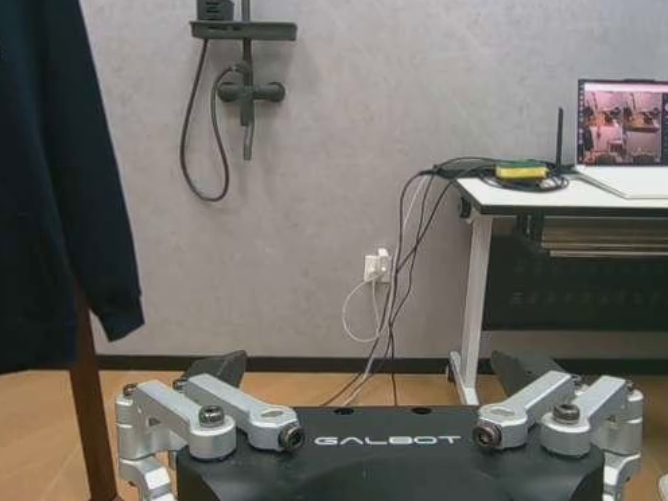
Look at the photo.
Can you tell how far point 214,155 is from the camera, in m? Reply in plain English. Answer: About 1.60 m.
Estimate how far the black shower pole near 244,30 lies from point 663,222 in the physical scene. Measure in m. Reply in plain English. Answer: Close to 1.18 m.
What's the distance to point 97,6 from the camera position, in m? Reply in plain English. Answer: Roughly 1.47 m from the viewpoint.
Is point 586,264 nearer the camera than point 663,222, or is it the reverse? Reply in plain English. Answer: Point 663,222, by the look of it.
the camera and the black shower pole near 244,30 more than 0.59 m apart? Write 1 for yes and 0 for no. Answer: 1
